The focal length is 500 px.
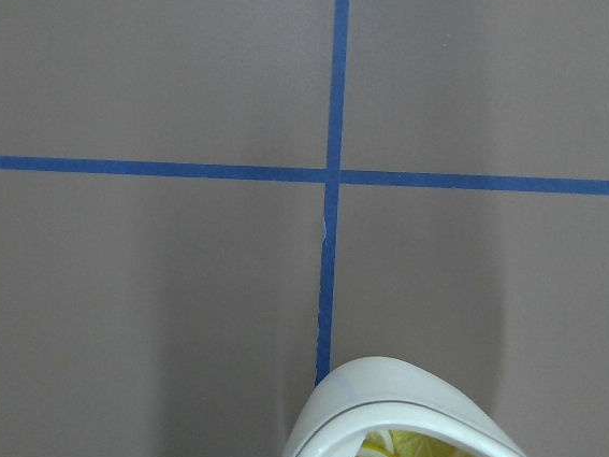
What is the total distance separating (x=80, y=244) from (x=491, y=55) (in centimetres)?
32.6

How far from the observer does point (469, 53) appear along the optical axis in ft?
1.147

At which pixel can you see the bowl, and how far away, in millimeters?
(397, 401), 226 millimeters

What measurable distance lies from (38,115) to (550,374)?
413 mm

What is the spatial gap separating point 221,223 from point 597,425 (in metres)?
0.296

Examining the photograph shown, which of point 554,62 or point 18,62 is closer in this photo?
point 554,62

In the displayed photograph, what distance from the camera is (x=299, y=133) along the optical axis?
35.7 cm

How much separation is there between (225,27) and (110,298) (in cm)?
21.4

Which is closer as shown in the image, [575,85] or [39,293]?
[575,85]

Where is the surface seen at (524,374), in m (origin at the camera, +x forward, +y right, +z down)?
(0.342, 0.152, 0.101)

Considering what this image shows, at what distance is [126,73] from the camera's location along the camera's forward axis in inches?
14.45

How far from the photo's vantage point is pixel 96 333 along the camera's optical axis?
364 millimetres

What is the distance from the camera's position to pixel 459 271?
1.138 feet

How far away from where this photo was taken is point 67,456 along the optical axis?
1.191 feet

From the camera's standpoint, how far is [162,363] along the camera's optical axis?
1.181ft

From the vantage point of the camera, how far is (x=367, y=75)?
1.162 feet

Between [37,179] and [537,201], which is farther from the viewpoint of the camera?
[37,179]

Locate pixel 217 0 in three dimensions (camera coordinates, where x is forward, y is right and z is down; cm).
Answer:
(36.4, -6.4, -16.7)
